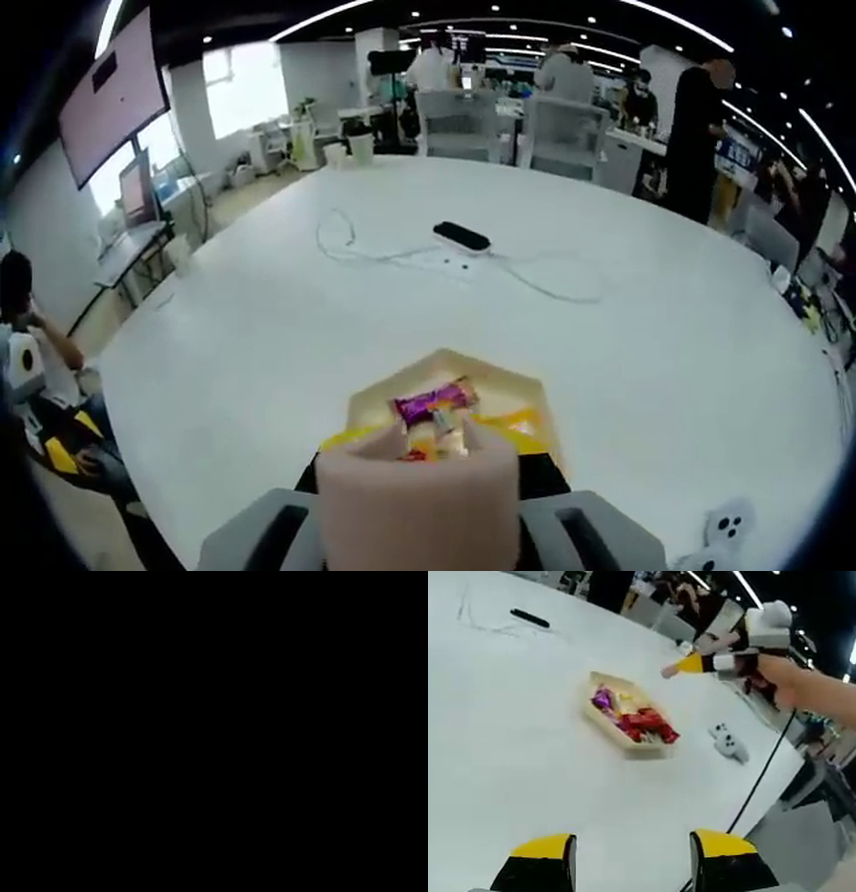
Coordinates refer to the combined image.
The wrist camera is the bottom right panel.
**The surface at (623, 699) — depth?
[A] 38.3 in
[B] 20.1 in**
B

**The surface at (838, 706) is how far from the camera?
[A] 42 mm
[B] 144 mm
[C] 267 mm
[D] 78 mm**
C

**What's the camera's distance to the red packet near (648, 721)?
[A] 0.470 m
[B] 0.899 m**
A

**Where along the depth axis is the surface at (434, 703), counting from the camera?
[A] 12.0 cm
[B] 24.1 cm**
B

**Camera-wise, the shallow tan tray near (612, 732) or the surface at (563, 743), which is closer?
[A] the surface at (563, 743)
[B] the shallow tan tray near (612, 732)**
A

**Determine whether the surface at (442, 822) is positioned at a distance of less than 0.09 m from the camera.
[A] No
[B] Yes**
A

